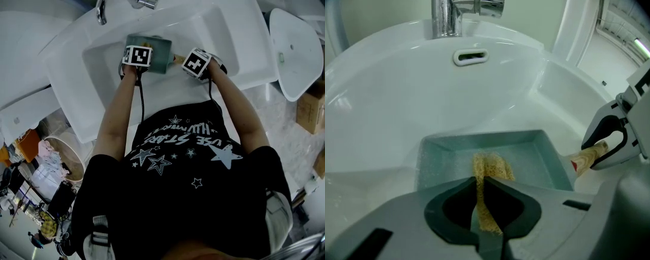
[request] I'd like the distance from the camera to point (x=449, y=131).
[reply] 5.1 inches
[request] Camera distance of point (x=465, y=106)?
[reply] 5.0 inches
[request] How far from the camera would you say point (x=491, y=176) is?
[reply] 4.4 inches
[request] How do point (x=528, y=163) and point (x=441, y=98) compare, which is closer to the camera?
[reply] point (x=441, y=98)
